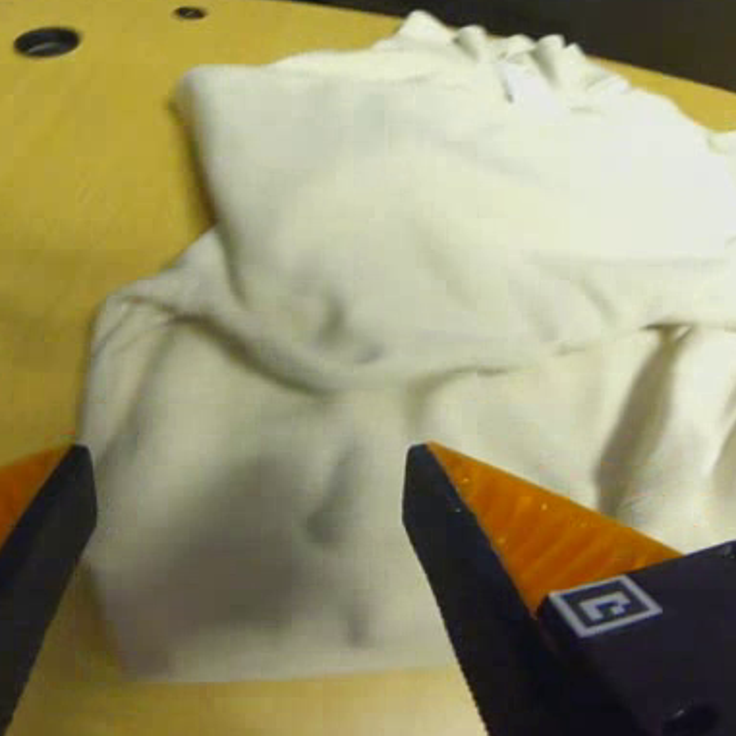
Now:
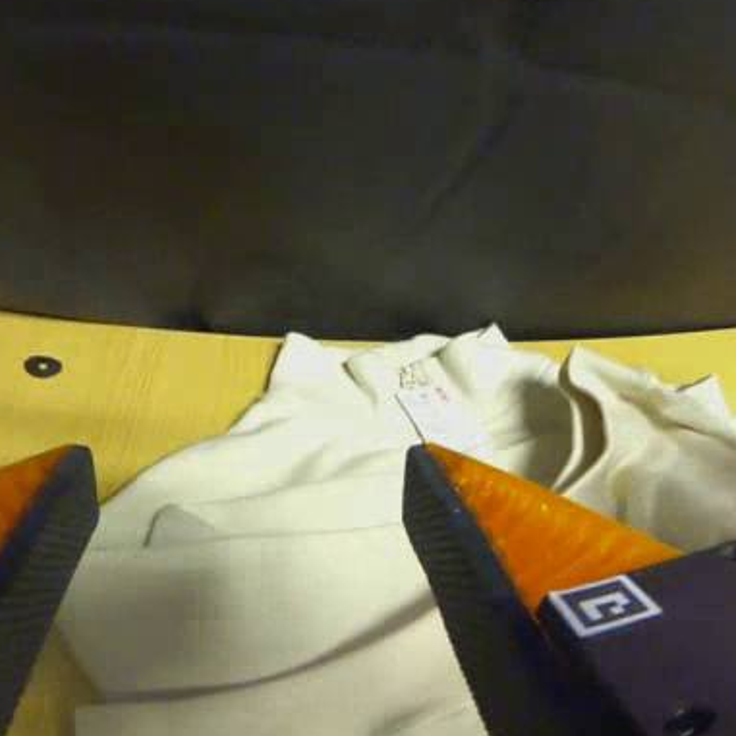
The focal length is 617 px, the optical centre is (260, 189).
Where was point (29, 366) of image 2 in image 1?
[179, 12]
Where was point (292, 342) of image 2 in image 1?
[391, 16]
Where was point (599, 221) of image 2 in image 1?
out of view
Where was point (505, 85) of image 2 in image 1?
out of view
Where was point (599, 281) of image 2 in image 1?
out of view
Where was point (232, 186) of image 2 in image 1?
out of view
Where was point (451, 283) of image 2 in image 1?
out of view
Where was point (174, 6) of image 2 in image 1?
out of view
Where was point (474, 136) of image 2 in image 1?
out of view
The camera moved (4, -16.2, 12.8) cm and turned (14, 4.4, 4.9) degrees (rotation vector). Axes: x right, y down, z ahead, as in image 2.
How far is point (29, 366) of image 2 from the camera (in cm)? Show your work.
Same point in image 1: (179, 12)
Lens distortion: too large to triangulate
Estimated depth ≈ 37.7 cm
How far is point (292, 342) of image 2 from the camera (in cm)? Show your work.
Same point in image 1: (391, 16)
Lens distortion: too large to triangulate
Estimated depth ≈ 39.3 cm
